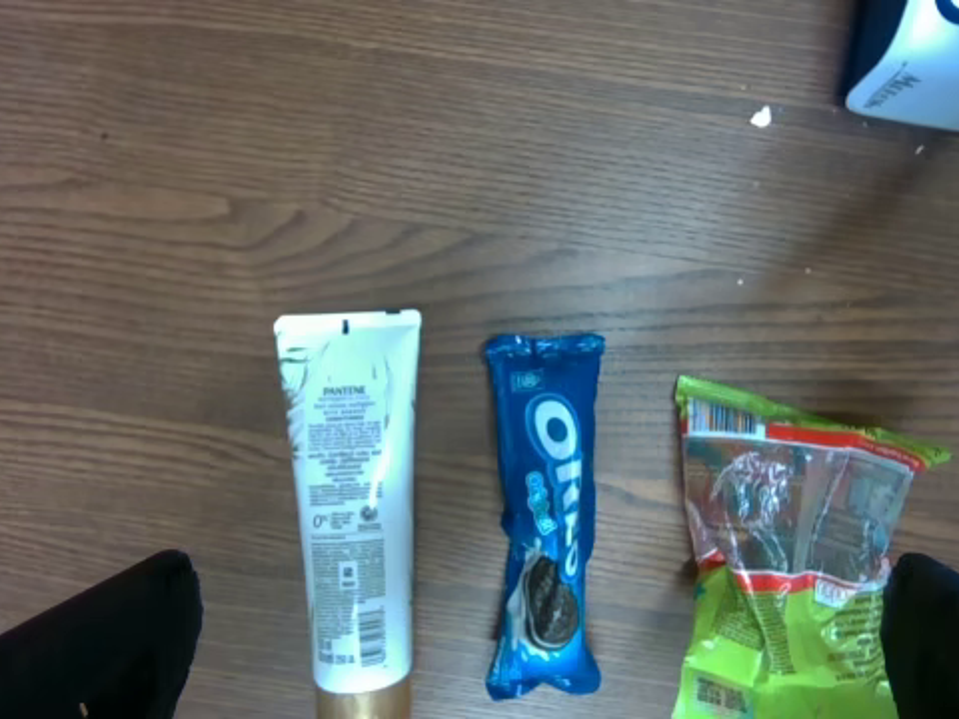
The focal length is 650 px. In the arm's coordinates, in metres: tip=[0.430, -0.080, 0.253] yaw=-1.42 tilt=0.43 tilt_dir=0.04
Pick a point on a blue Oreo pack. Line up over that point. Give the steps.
Blue Oreo pack: at (544, 368)
Spot straight below the gripper: (507, 414)
Error right in the picture ≈ 0.019 m
Error up in the picture ≈ 0.023 m
Picture right, in the arm's axes = (cos(yaw), sin(yaw)) = (cos(-1.42), sin(-1.42)) = (0.150, -0.989)
Picture up, in the arm's axes = (-sin(yaw), cos(yaw)) = (0.989, 0.150)
Move = error right · picture right + error up · picture up = 0.019 · (0.150, -0.989) + 0.023 · (0.989, 0.150) = (0.026, -0.015) m
Target = tip + move = (0.430, -0.080) + (0.026, -0.015) = (0.456, -0.095) m
Distance to move = √(0.026² + (-0.015)²) = 0.030 m
Lined up before moving (within 0.02 m)? 0.030 ≥ 0.02, so no
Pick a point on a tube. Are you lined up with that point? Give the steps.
Tube: at (344, 352)
Spot straight below the gripper: (507, 414)
Error right in the picture ≈ -0.084 m
Error up in the picture ≈ 0.030 m
Picture right, in the arm's axes = (cos(yaw), sin(yaw)) = (cos(-1.42), sin(-1.42)) = (0.150, -0.989)
Picture up, in the arm's axes = (-sin(yaw), cos(yaw)) = (0.989, 0.150)
Move = error right · picture right + error up · picture up = -0.084 · (0.150, -0.989) + 0.030 · (0.989, 0.150) = (0.017, 0.088) m
Target = tip + move = (0.430, -0.080) + (0.017, 0.088) = (0.447, 0.008) m
Distance to move = √(0.017² + 0.088²) = 0.090 m
Lined up (within 0.02 m)? 0.090 ≥ 0.02, so no
